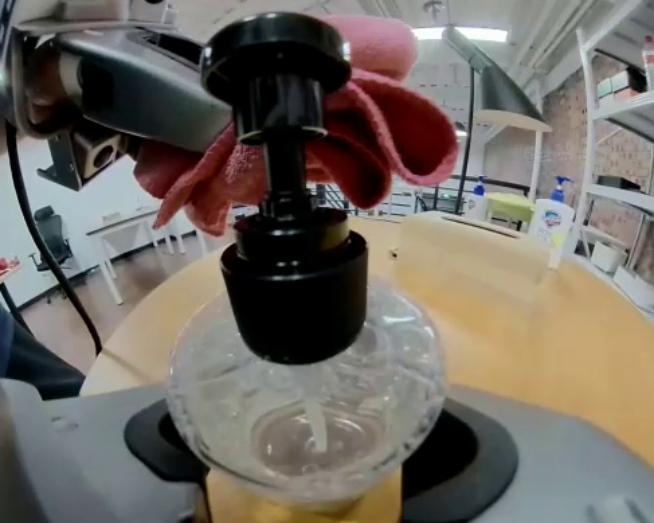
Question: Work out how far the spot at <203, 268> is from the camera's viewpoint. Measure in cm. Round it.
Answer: 35 centimetres

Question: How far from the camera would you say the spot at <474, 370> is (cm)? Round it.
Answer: 14 centimetres

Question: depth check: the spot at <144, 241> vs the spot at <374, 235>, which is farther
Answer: The spot at <144, 241>

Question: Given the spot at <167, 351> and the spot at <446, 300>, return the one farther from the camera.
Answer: The spot at <446, 300>

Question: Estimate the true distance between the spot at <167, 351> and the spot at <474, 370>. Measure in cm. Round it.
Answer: 30 centimetres

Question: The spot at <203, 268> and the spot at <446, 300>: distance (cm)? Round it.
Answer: 41 centimetres

